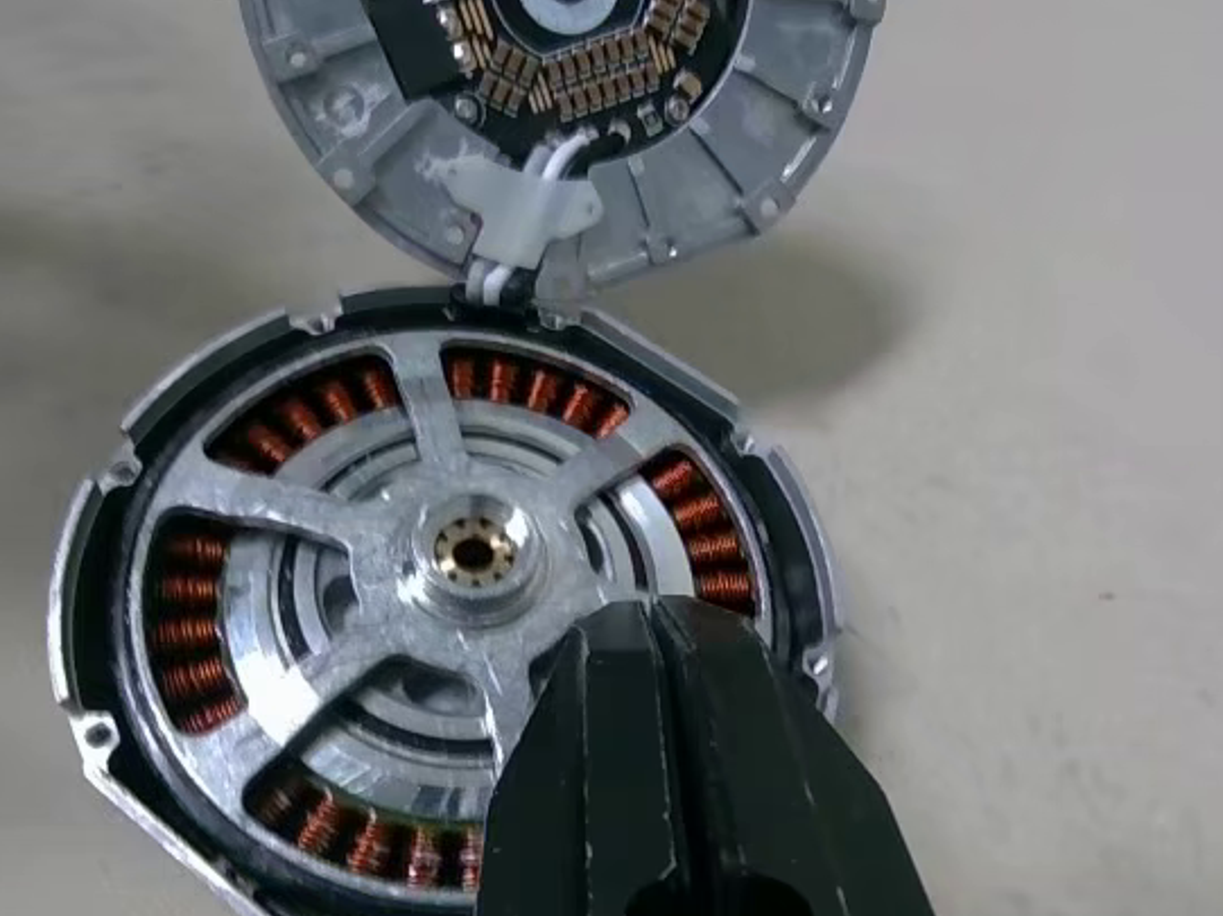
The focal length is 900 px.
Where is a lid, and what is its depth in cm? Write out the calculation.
Position in the image: (584, 139)
Endpoints: (301, 147), (828, 147)
Size in the image = 828 − 301 = 527 px
True size ≈ 7.8 cm
Distance from the camera = focal length × true size / size in the image = 900 × 7.8 / 527 = 13.3 cm
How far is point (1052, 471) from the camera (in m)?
0.160
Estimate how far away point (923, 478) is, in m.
0.156
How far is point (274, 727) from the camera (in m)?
0.097
